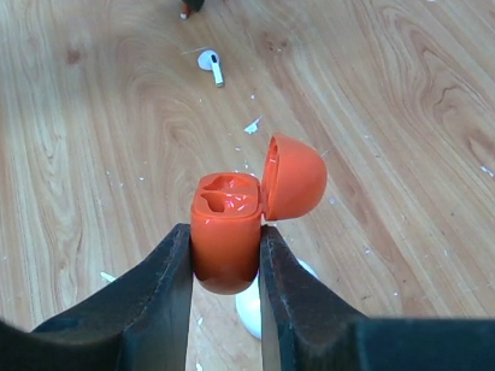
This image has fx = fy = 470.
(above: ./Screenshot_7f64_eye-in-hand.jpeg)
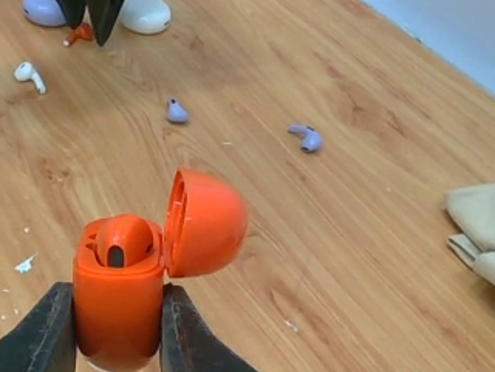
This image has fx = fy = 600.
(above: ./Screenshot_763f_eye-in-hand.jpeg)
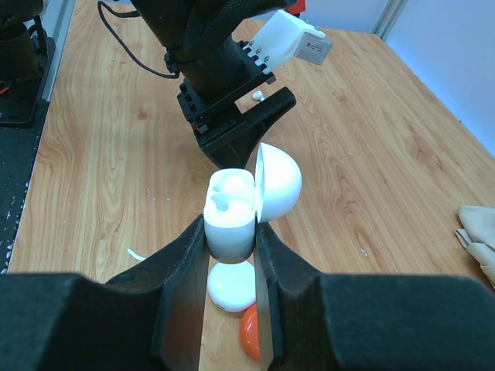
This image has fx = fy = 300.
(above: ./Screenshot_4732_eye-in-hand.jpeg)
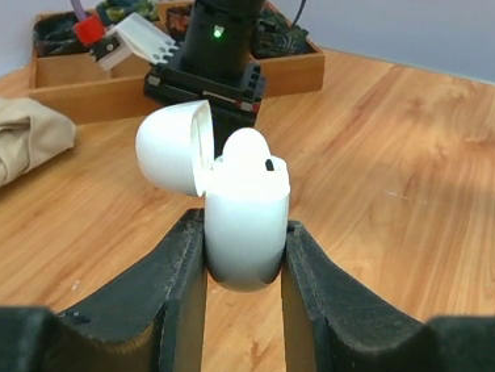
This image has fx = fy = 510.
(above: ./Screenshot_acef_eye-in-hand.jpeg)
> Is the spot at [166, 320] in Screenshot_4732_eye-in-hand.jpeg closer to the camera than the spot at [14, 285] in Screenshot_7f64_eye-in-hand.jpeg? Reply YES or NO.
YES
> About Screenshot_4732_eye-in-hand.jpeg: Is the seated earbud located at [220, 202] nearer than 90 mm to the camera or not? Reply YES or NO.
NO
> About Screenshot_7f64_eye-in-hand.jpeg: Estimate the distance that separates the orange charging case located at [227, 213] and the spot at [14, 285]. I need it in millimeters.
229 mm
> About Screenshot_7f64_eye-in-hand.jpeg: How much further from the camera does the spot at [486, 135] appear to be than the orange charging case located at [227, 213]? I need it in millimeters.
188 mm
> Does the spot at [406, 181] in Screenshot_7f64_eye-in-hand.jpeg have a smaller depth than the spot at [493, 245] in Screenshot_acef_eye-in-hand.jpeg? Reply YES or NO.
YES
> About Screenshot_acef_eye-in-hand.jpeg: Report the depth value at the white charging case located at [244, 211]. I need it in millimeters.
116 mm
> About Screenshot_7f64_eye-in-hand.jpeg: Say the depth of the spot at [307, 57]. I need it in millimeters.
367 mm
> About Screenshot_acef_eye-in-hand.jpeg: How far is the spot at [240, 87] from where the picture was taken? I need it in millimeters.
425 mm
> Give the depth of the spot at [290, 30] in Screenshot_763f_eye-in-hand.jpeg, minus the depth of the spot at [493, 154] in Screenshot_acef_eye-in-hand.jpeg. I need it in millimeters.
94 mm
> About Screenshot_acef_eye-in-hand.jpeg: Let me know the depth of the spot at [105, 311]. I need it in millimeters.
78 mm
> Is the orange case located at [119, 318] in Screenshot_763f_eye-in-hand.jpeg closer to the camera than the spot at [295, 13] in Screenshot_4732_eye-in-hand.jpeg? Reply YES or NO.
YES
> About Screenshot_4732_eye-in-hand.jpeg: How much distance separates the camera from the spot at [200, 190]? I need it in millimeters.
351 mm
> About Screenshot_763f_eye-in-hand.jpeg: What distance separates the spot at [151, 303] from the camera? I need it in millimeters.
127 mm
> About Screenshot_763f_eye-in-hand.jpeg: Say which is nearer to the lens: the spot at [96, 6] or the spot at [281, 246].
the spot at [281, 246]
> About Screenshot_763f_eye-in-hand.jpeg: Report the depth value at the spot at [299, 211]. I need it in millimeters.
433 mm
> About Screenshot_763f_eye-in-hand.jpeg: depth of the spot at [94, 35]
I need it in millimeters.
513 mm
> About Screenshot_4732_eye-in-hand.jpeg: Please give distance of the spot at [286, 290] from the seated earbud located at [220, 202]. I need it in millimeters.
70 mm
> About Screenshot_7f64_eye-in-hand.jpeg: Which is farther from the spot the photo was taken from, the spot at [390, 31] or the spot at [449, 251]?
the spot at [390, 31]
